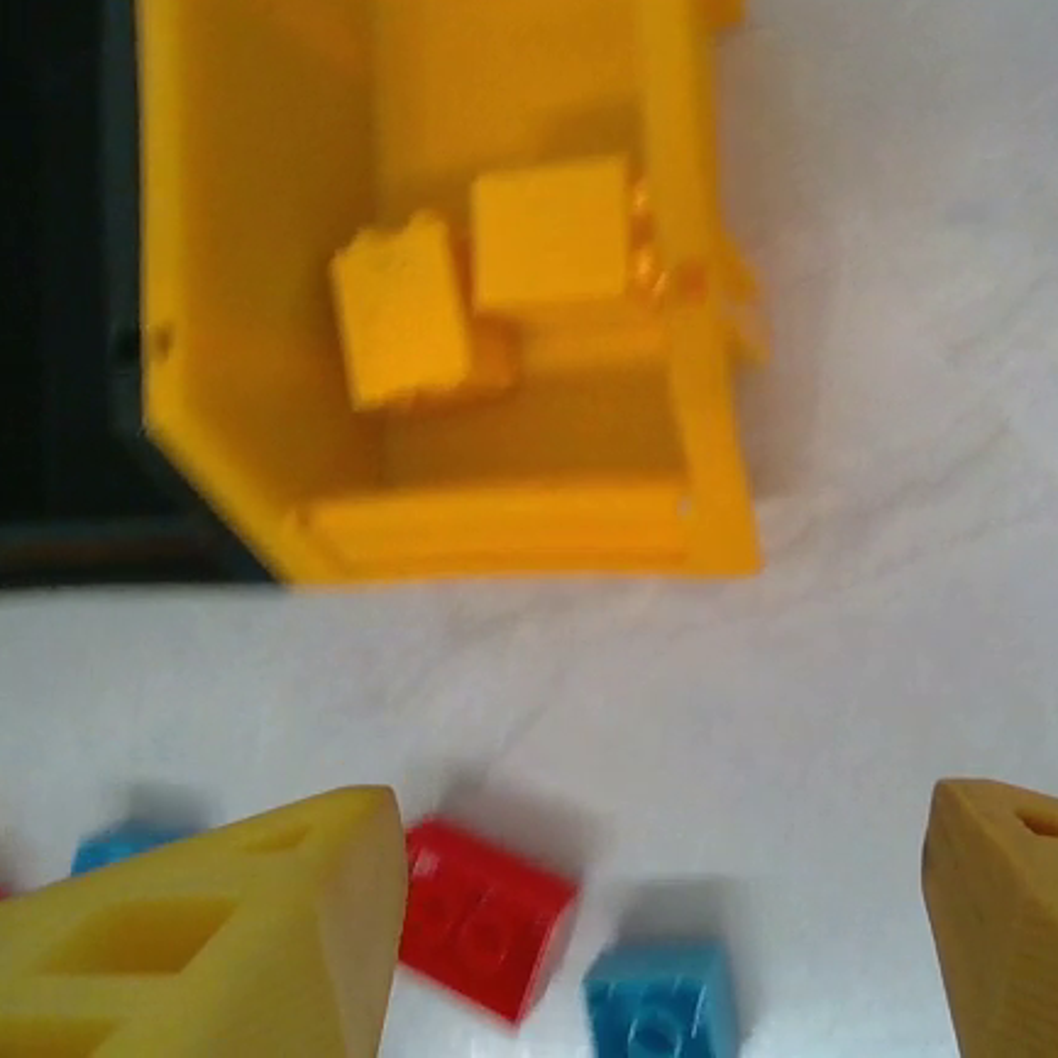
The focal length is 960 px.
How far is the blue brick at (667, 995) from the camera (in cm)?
24.2
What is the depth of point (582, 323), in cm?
25.1
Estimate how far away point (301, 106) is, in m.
0.240
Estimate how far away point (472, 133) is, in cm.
26.6
